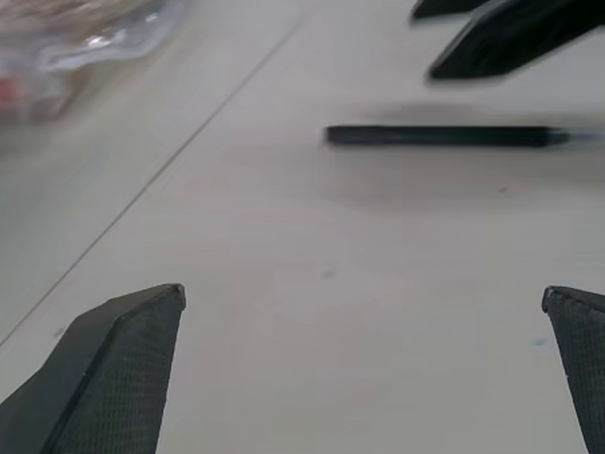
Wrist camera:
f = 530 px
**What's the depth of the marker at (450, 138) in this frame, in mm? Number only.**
274

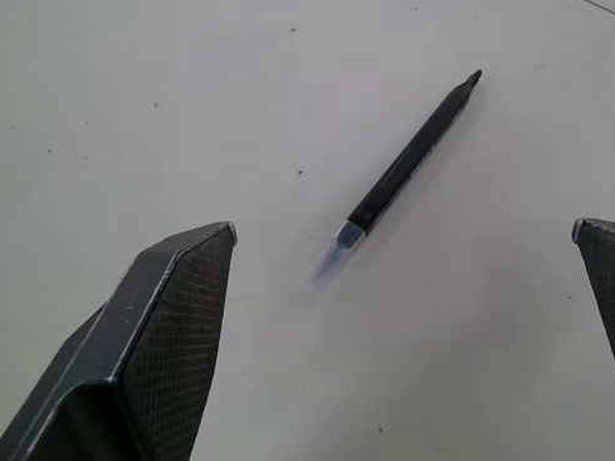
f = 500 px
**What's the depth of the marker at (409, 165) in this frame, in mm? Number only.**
208

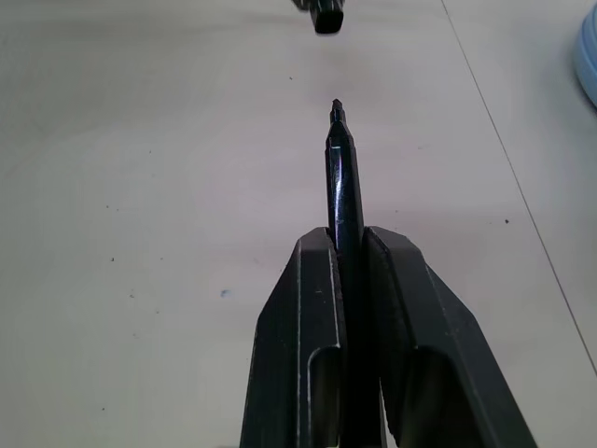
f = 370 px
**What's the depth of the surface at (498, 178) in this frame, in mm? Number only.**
271

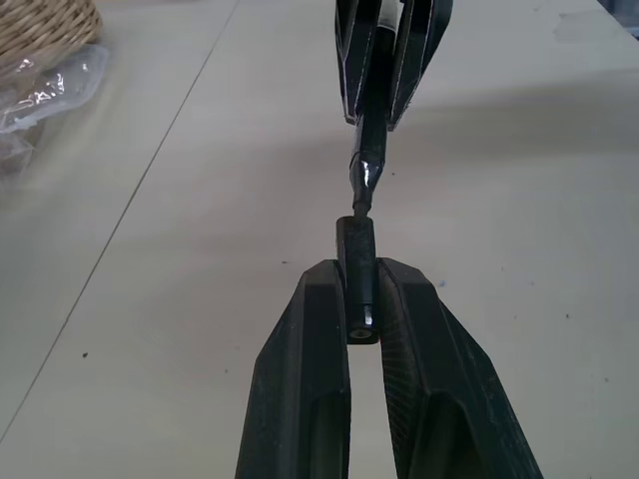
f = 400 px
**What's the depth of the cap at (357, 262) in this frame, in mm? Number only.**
96

